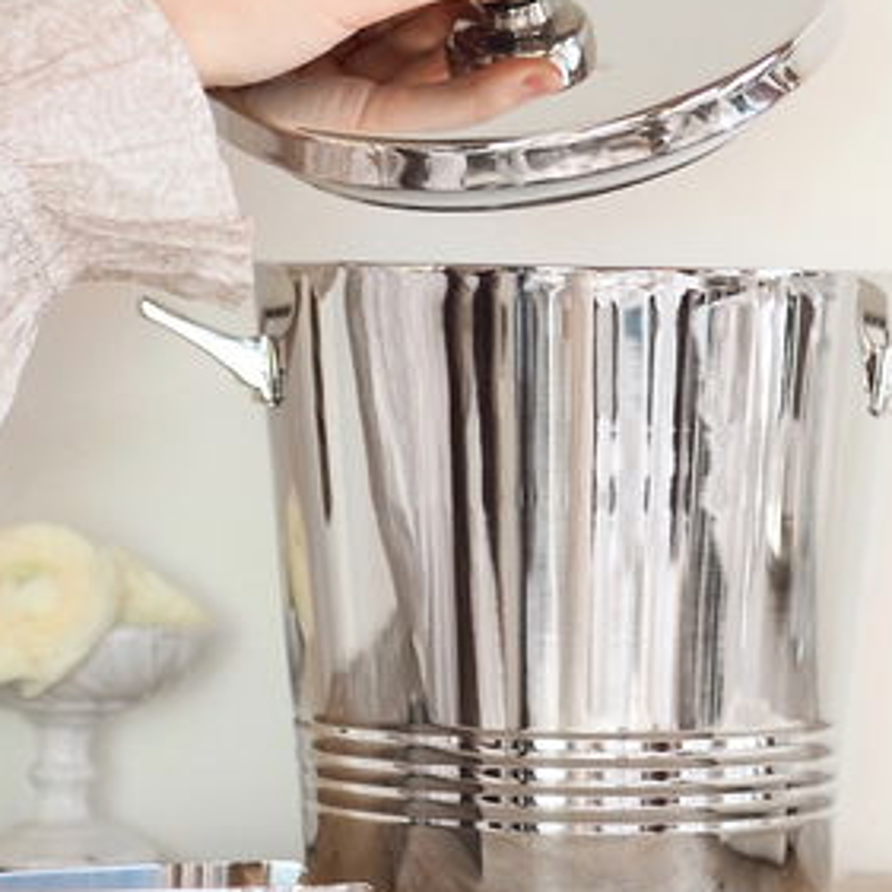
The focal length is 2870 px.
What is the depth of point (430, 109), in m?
0.80
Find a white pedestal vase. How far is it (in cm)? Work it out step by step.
Location: (74, 747)
Edge pixels: (30, 865), (141, 626)
Apparent size = sqrt((141 - 30)^2 + (865 - 626)^2) = 264 px
True size ≈ 8.5 cm
Distance from the camera = focal length * true size / apparent size = 2870 * 8.5 / 264 = 92.4 cm
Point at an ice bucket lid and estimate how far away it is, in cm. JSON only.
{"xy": [601, 20], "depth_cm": 83.6}
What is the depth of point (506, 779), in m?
0.80
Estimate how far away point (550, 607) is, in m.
0.80
